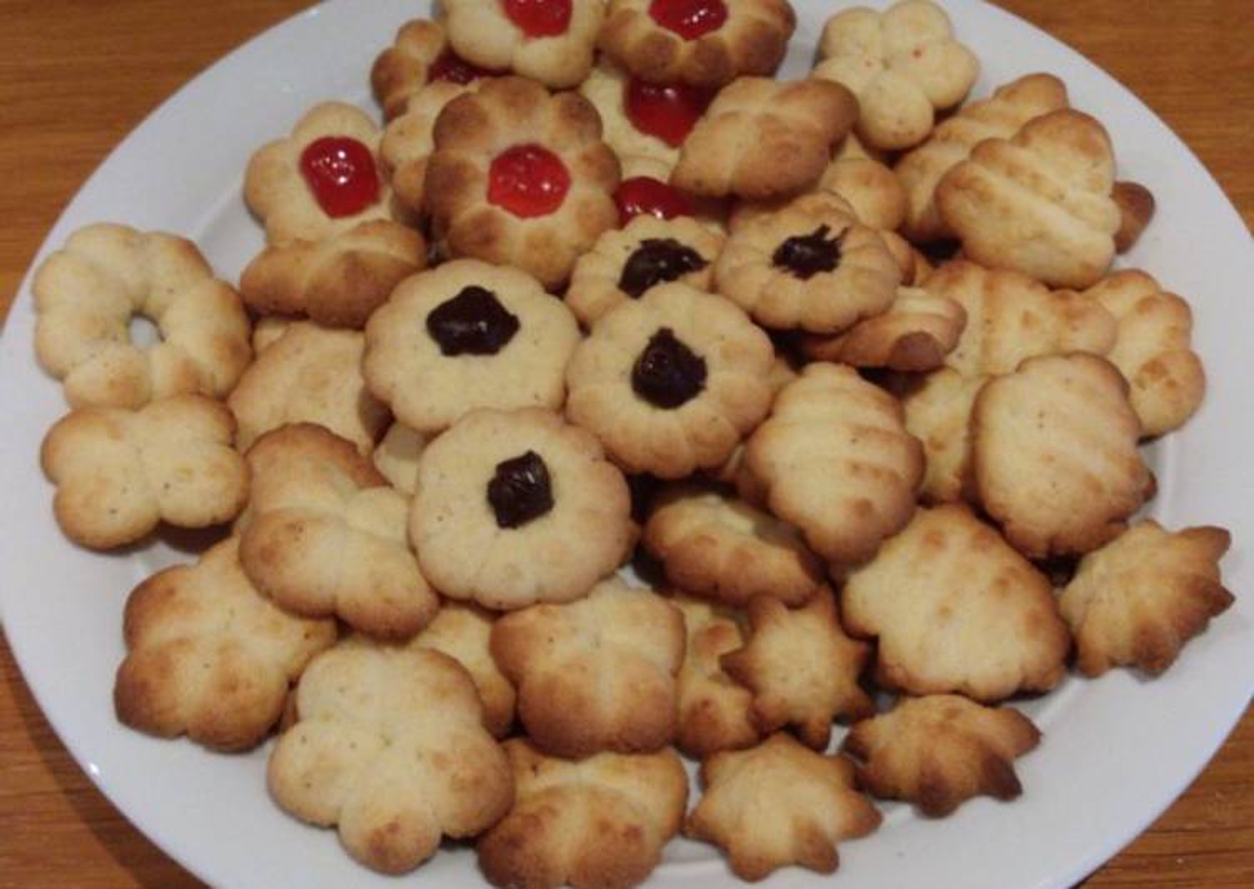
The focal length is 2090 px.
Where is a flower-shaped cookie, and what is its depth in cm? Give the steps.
Pixel: (389, 754)
Edges: (296, 695), (498, 819)
Span in pixels = √((498 − 296)² + (819 − 695)²) = 237 px
Physical span ≈ 4.3 cm
Distance from the camera = focal length × physical span ÷ span in pixels = 2090 × 4.3 ÷ 237 = 37.9 cm
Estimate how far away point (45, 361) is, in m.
0.426
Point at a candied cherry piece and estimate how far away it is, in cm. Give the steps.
Pixel: (665, 109)
Edges: (623, 102), (702, 114)
Span in pixels = √((702 − 623)² + (114 − 102)²) = 80 px
Physical span ≈ 1.8 cm
Distance from the camera = focal length × physical span ÷ span in pixels = 2090 × 1.8 ÷ 80 = 47.0 cm
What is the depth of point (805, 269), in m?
0.413
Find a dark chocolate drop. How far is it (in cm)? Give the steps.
Pixel: (471, 323)
Edges: (428, 326), (516, 321)
Span in pixels = √((516 − 428)² + (326 − 321)²) = 88 px
Physical span ≈ 1.7 cm
Distance from the camera = focal length × physical span ÷ span in pixels = 2090 × 1.7 ÷ 88 = 40.4 cm
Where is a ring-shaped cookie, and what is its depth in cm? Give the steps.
Pixel: (122, 294)
Edges: (34, 291), (251, 350)
Span in pixels = √((251 − 34)² + (350 − 291)²) = 225 px
Physical span ≈ 4.7 cm
Distance from the camera = focal length × physical span ÷ span in pixels = 2090 × 4.7 ÷ 225 = 43.7 cm
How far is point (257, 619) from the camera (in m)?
0.394
